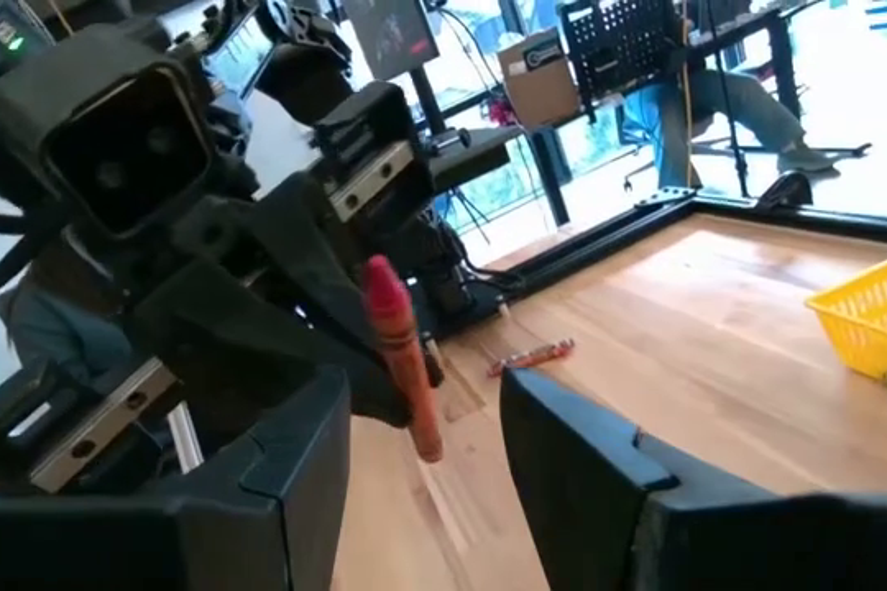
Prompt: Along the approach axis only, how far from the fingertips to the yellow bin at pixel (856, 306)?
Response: In the pointing direction, the distance still to close between the jaws and the yellow bin at pixel (856, 306) is 271 mm.

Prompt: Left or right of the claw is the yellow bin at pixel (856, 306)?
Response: To line up with the yellow bin at pixel (856, 306), the gripper must shift right.

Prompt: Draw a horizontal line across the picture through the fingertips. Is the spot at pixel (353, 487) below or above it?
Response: In the picture, the spot at pixel (353, 487) is below the fingertips.

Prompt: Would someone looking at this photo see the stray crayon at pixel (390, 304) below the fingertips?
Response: No.

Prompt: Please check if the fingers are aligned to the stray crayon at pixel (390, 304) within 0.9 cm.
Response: No.

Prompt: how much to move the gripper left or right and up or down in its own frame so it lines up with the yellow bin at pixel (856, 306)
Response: To line the gripper up with the yellow bin at pixel (856, 306) in its own frame, it should move 343 mm to the right and 91 mm down.

